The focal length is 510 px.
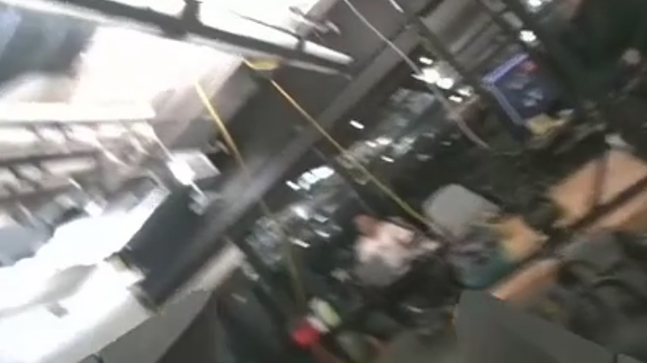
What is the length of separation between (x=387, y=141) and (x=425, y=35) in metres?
0.890

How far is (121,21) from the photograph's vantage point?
5.854ft

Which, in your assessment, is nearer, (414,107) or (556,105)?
(556,105)

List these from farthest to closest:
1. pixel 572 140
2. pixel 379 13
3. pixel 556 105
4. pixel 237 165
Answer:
pixel 237 165
pixel 379 13
pixel 556 105
pixel 572 140

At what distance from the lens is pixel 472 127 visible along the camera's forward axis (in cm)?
417.3

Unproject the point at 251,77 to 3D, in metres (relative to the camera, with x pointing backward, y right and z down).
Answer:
(-4.580, -0.649, -0.918)

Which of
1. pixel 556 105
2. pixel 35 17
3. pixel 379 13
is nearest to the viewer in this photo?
pixel 35 17

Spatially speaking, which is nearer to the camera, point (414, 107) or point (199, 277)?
point (414, 107)

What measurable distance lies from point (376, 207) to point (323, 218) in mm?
496

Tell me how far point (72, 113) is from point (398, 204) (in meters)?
2.619

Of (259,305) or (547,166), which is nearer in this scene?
(547,166)

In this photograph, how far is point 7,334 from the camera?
145.29 inches

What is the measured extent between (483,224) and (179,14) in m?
1.407

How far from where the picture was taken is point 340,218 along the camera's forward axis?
14.994ft

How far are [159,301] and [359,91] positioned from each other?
290.0cm

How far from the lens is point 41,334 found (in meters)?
3.906

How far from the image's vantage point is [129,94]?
3568mm

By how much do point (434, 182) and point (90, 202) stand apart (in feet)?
9.252

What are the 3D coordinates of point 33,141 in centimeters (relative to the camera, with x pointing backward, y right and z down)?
(-304.3, -178.5, -24.7)

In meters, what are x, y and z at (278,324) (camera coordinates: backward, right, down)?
(-4.783, -0.443, 1.383)

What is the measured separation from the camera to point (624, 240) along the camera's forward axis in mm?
1463

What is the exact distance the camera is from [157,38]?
6.669 ft

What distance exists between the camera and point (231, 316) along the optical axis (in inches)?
192.80
